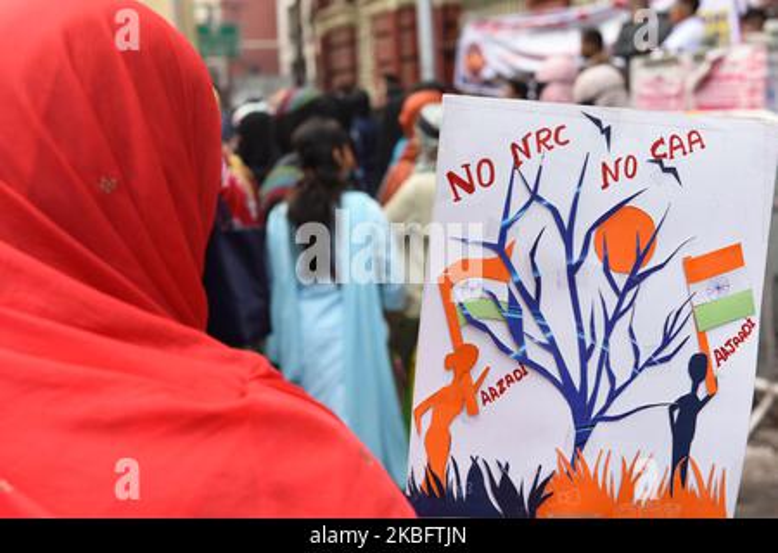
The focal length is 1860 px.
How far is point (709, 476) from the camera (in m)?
2.939
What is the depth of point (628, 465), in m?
2.938
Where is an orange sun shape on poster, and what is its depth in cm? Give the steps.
Location: (624, 237)
Endpoints: (609, 263), (642, 209)
Size in the image = sqrt((642 - 609)^2 + (263 - 209)^2) = 63 px
Real size ≈ 9.9 cm
Depth = focal length * real size / size in the image = 1860 * 9.9 / 63 = 292.3 cm
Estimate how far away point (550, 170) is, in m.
2.924
